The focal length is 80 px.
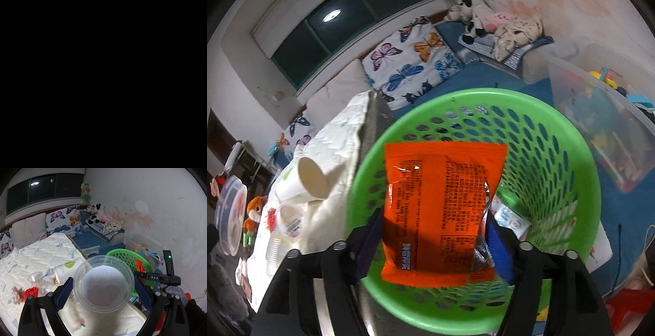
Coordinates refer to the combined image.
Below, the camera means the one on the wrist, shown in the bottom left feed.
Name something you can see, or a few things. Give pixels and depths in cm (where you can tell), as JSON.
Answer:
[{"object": "white quilted bed", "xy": [38, 253], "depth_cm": 32.7}, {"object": "clear plastic cup", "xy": [36, 277]}, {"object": "clear round plastic container", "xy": [103, 284]}, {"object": "basket", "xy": [124, 255], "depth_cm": 45.3}, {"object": "white paper cup", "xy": [67, 269], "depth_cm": 20.1}]

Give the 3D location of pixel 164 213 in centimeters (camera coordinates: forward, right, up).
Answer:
(56.3, 65.0, 44.7)

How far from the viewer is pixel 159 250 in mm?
749

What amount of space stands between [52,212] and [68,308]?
116.3 cm

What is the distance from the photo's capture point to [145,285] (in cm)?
8.5

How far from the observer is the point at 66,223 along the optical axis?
38.43 inches

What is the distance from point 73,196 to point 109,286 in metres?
2.204

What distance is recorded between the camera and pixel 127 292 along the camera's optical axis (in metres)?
0.105

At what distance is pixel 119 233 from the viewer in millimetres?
1014

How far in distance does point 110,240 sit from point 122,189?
31.48 inches

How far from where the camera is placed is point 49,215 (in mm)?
799

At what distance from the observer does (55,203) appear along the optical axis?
1269 millimetres

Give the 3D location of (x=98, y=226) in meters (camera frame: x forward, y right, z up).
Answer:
(1.165, -0.077, 0.458)

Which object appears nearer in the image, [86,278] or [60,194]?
[86,278]

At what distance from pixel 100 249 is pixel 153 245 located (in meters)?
0.650

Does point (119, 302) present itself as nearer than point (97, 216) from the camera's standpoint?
Yes

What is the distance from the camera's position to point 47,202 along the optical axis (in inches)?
43.76

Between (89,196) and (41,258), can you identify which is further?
(89,196)
